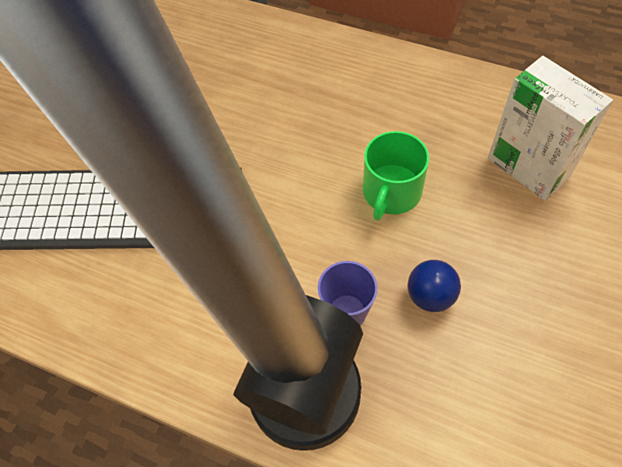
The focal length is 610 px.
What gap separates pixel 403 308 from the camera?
800 millimetres

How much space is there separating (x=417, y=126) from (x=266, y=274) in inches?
22.43

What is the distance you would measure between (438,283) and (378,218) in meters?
0.130

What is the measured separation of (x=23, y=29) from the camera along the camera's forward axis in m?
0.258

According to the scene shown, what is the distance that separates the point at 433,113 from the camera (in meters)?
0.963

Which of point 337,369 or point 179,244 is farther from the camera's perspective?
point 337,369

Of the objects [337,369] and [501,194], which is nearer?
[337,369]

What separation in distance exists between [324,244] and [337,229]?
2.9cm

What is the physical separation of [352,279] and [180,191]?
0.450 meters

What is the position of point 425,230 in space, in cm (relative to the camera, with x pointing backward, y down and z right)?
(-85.7, -0.4, 16.1)

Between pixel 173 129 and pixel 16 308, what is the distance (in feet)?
2.013

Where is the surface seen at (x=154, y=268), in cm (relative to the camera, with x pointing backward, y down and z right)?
(-84.5, 4.9, -21.6)

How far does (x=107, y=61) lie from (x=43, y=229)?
2.157 ft

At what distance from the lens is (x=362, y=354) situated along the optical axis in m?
0.771

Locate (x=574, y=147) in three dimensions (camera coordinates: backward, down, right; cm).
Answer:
(-77.3, -10.8, 33.3)

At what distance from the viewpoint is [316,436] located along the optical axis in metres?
0.690

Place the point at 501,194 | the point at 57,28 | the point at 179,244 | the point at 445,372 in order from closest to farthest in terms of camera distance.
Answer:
the point at 57,28 < the point at 179,244 < the point at 445,372 < the point at 501,194

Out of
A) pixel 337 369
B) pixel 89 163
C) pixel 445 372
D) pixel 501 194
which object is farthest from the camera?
pixel 501 194

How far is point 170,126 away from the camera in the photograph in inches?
12.73

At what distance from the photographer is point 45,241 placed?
33.78 inches

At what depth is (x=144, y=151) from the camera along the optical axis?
324mm

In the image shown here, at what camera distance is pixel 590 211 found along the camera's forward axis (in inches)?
33.93

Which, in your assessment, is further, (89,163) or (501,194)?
(501,194)
